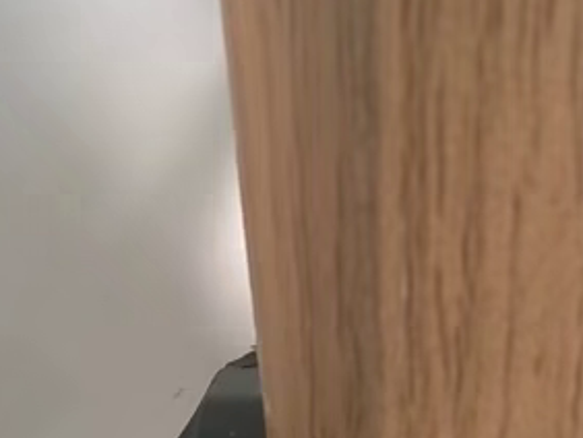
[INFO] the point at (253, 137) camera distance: 57 millimetres.
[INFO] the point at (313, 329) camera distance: 55 millimetres.
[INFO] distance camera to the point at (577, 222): 52 millimetres.
